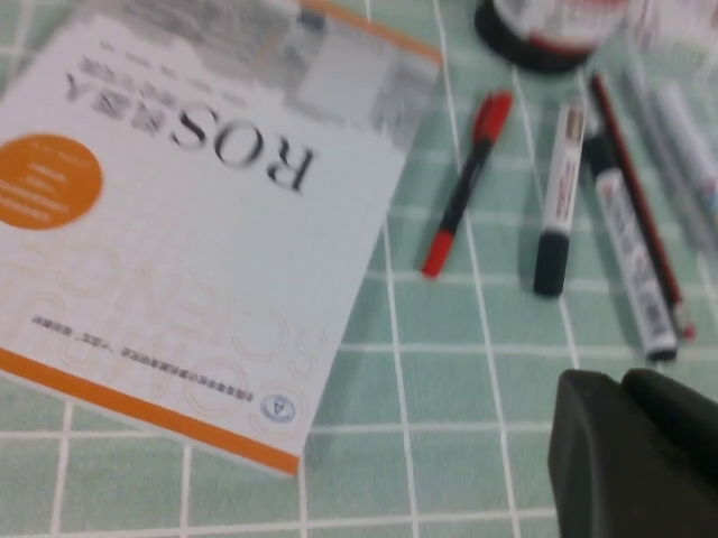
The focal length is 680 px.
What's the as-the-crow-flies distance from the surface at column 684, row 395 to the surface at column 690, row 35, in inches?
About 18.5 in, straight-line.
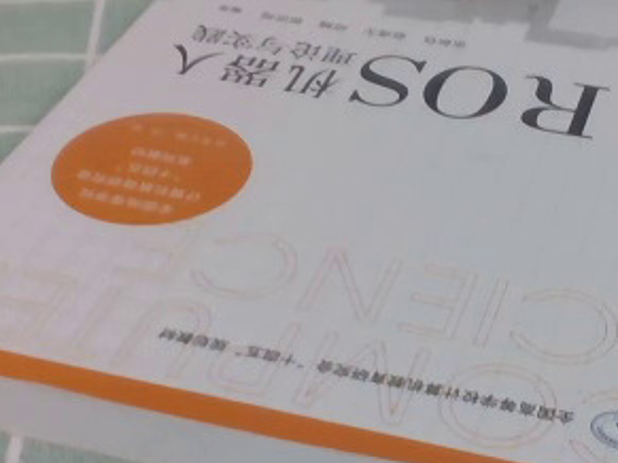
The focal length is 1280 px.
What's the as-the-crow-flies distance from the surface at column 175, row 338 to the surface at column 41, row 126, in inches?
About 3.9 in, straight-line.
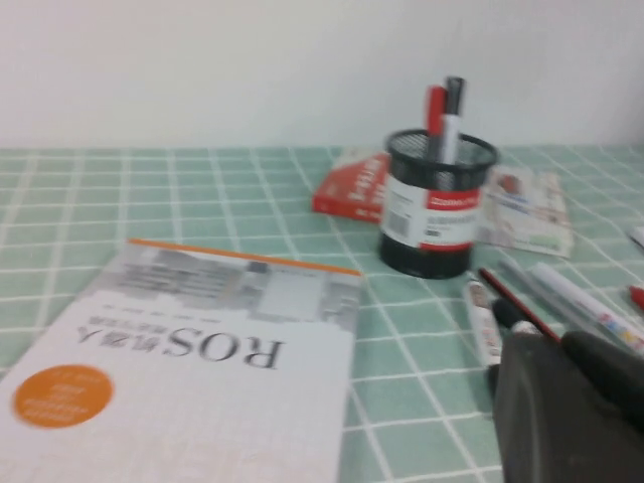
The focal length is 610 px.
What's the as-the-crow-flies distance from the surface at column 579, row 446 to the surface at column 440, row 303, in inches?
About 16.3 in, straight-line.
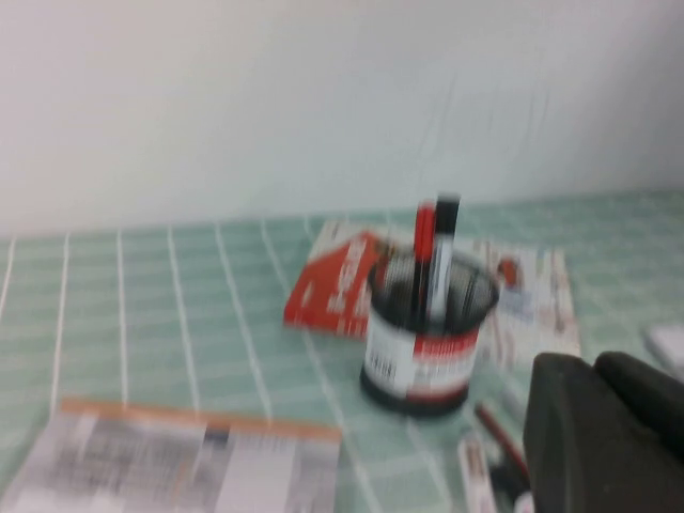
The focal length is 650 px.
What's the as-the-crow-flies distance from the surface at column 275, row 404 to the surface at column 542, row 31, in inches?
About 18.5 in, straight-line.
